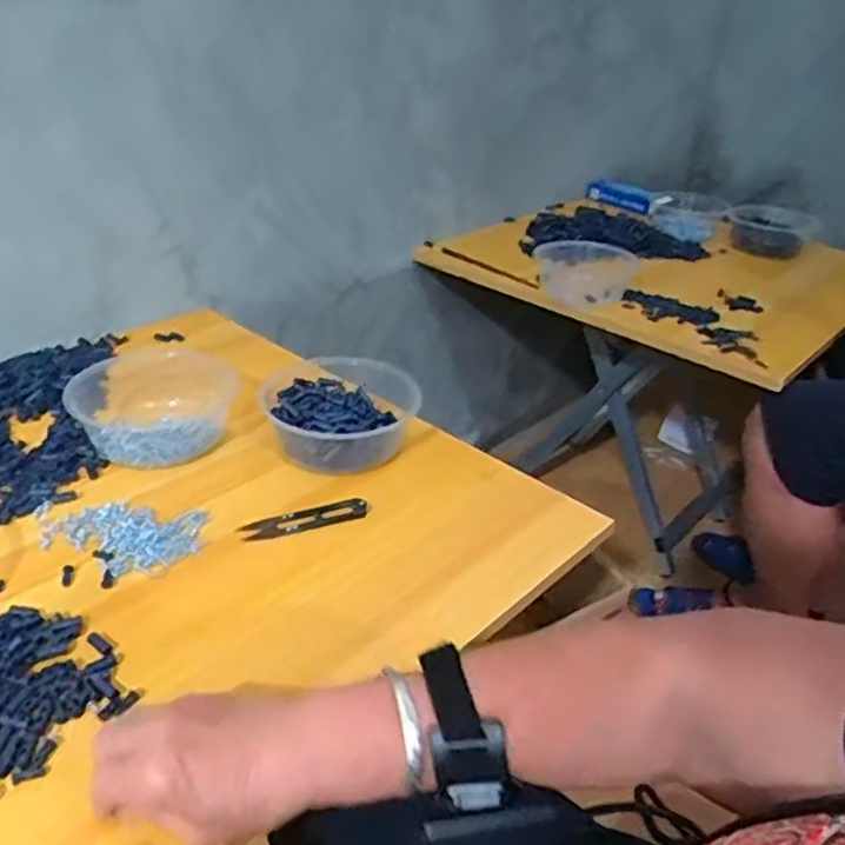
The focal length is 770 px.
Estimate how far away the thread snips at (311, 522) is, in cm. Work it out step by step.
Edge pixels: (241, 535), (369, 505)
Actual span ≈ 10.5 cm
Span in the image = √((369 - 241)² + (535 - 505)²) = 131 px
Depth = focal length × actual span / span in the image = 770 × 10.5 / 131 = 61.7 cm
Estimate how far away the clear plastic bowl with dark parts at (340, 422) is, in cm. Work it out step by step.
Edge pixels: (261, 404), (421, 404)
Actual span ≈ 15.0 cm
Span in the image = 421 - 261 = 160 px
Depth = focal length × actual span / span in the image = 770 × 15.0 / 160 = 72.2 cm
